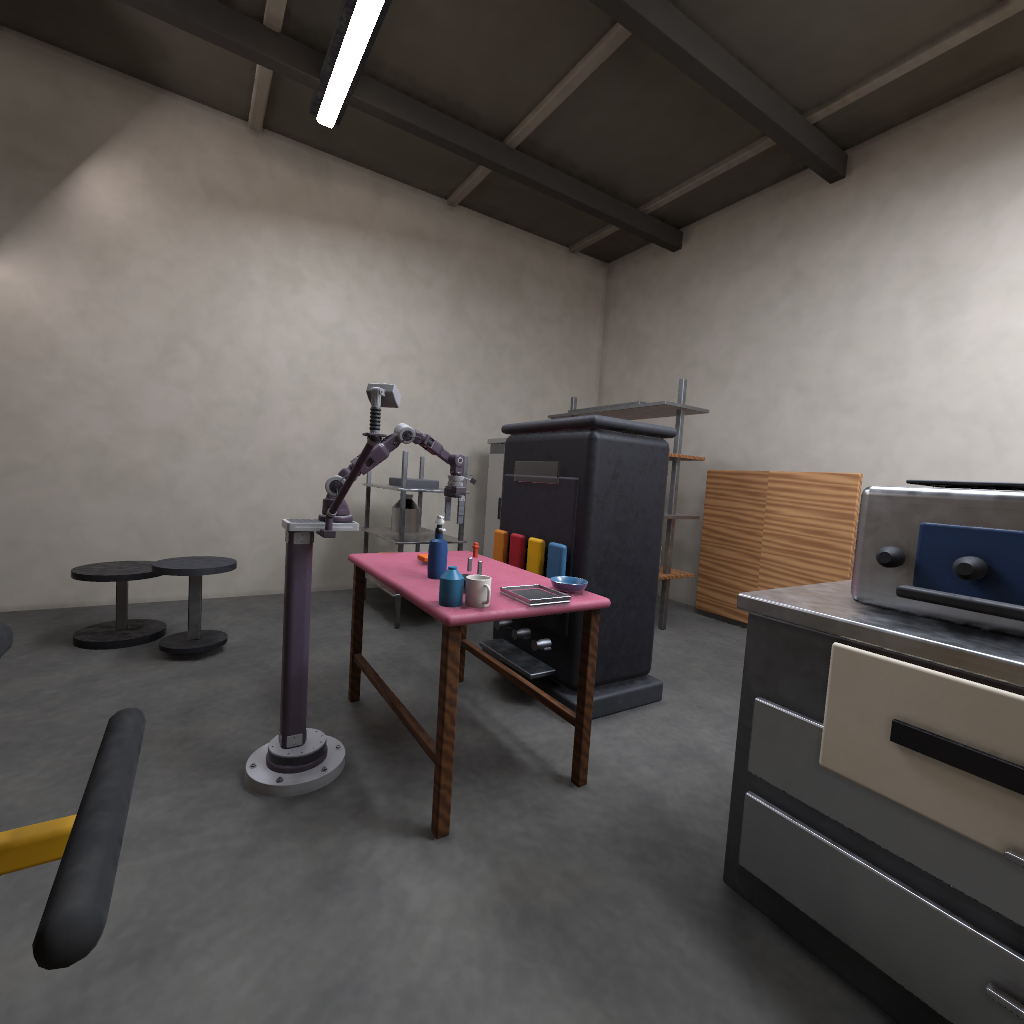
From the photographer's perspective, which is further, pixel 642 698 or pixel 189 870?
pixel 642 698

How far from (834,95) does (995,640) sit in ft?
13.53

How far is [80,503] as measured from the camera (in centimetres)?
374.1

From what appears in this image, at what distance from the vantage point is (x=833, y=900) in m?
1.22

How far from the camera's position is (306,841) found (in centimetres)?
157.1

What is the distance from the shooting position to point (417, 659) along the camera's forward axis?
3.16 metres

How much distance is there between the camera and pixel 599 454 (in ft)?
7.93

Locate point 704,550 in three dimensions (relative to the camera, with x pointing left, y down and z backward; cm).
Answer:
(-184.5, 36.9, -472.7)

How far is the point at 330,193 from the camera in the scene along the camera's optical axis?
4474 millimetres

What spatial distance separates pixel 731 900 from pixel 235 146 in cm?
570.8

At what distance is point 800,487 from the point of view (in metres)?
3.98

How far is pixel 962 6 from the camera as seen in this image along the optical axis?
277.3cm

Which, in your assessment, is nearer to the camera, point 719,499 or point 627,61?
point 627,61

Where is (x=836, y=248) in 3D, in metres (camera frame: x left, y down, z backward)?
(-2.644, -2.147, -4.018)

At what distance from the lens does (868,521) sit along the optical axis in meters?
1.37

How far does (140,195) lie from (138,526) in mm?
2544

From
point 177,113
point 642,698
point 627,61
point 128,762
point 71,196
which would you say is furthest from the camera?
point 177,113

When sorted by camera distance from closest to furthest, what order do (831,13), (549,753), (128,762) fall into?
(128,762) → (549,753) → (831,13)

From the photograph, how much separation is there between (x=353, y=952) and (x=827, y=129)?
5508mm

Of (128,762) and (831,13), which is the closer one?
(128,762)

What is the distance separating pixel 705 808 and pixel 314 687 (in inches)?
77.94

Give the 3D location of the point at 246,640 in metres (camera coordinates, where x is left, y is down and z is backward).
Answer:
(1.780, 0.862, -3.307)

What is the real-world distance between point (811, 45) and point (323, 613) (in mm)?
5143
